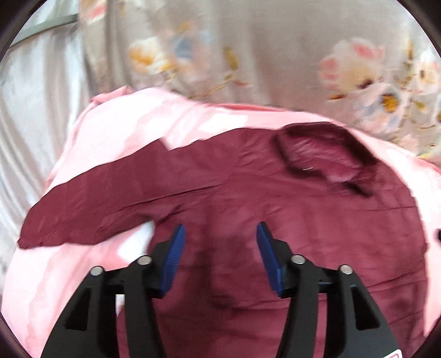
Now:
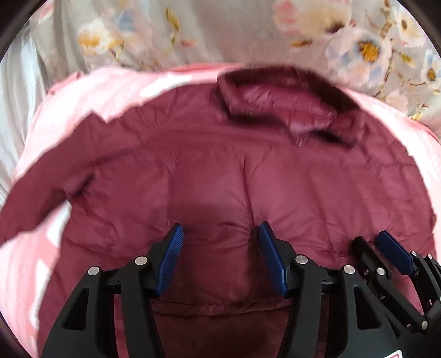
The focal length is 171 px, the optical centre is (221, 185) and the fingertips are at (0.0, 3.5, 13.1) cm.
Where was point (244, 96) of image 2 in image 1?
[297, 149]
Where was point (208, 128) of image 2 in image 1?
[271, 174]
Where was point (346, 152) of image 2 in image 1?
[366, 199]
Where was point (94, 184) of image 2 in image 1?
[183, 215]
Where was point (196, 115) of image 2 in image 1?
[261, 161]
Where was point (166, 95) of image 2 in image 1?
[229, 134]
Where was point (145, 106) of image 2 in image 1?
[213, 144]
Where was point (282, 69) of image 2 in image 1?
[324, 126]
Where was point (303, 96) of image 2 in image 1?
[337, 149]
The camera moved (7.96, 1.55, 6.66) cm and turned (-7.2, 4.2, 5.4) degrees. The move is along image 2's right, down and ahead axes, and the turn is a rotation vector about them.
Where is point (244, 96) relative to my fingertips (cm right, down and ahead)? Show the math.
In image 1: (297, 149)
Lens distortion: too large to triangulate
Depth by eye ~ 24.6 cm
Right of the camera ~ 3.6 cm
Down from the camera ~ -14.2 cm
From the fingertips = (right, down, depth) - fingertips = (3.6, -14.2, 24.6) - (0.0, 3.5, 13.1) = (3.6, -17.7, 11.5) cm
Is that point where the fingertips would close? no
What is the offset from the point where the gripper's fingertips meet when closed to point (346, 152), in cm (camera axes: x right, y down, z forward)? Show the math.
In image 1: (366, 199)
Lens distortion: too large to triangulate
Depth by eye ~ 17.2 cm
Right of the camera ~ 15.8 cm
Down from the camera ~ -4.2 cm
From the fingertips = (right, down, depth) - fingertips = (15.8, -4.2, 17.2) - (0.0, 3.5, 13.1) = (15.8, -7.7, 4.1) cm
Is that point where the fingertips would close? no
